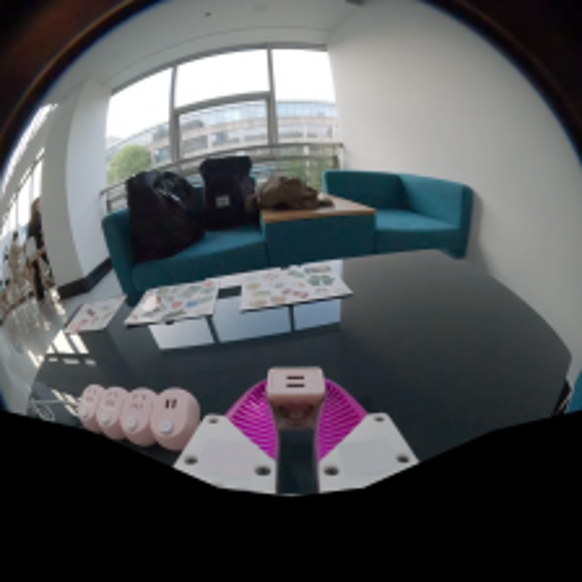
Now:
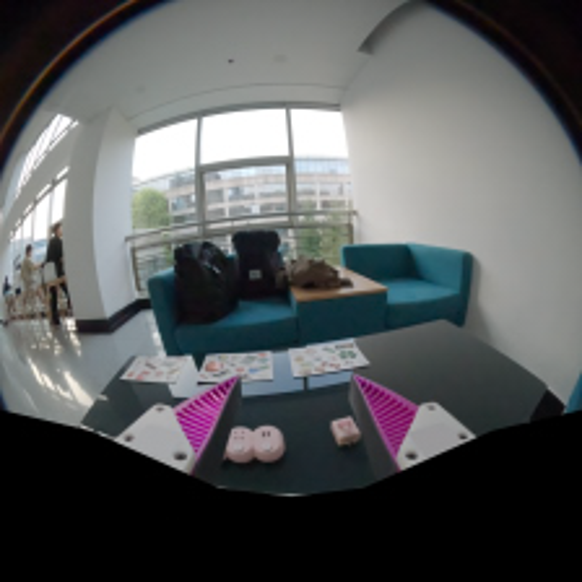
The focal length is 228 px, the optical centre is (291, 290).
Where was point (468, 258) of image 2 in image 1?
[469, 193]
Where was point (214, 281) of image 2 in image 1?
[171, 210]
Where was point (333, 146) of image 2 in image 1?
[319, 86]
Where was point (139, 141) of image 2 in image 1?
[113, 99]
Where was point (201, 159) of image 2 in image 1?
[175, 103]
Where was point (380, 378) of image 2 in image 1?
[367, 313]
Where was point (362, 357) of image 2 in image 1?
[341, 283]
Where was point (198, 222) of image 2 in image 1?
[172, 162]
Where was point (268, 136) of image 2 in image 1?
[248, 75]
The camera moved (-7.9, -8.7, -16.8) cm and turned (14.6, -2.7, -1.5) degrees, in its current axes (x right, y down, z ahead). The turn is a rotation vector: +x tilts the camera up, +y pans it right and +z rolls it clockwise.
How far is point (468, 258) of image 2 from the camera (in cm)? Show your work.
Same point in image 1: (469, 193)
Lens distortion: too large to triangulate
Estimated depth ≈ 110.0 cm
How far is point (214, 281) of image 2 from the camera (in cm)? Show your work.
Same point in image 1: (171, 210)
Lens distortion: too large to triangulate
Estimated depth ≈ 104.9 cm
